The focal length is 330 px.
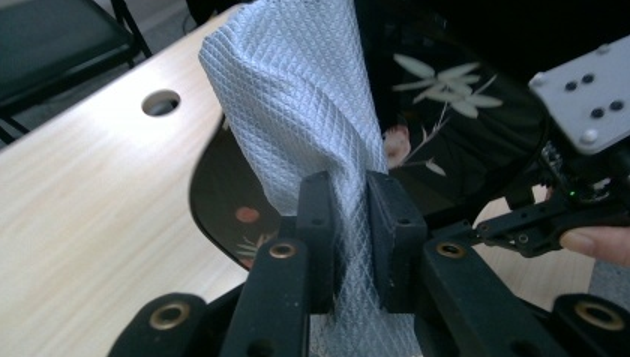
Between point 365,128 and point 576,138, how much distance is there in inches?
4.46

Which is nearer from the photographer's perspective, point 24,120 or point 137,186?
point 137,186

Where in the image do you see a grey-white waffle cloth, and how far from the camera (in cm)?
(297,104), 9.4 cm

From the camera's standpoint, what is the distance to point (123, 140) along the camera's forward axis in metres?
0.389

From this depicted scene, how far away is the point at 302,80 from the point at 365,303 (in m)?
0.065

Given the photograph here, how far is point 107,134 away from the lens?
392 millimetres

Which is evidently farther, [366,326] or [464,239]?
[464,239]

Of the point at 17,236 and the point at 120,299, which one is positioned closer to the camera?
the point at 120,299

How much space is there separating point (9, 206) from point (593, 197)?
0.494 m

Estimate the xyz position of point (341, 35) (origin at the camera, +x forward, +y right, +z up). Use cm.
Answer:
(10.8, 0.9, 4.8)

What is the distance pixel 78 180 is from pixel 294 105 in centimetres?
36.7

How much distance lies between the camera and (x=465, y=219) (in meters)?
0.209

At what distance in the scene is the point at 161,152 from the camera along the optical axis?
381 mm

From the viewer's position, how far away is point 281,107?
0.094 metres

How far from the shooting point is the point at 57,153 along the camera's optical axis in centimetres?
37.4

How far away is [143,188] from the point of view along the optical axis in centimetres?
35.4

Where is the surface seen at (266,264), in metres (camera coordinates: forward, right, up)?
(0.065, -0.010, -0.017)

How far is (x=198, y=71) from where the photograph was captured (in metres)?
0.457
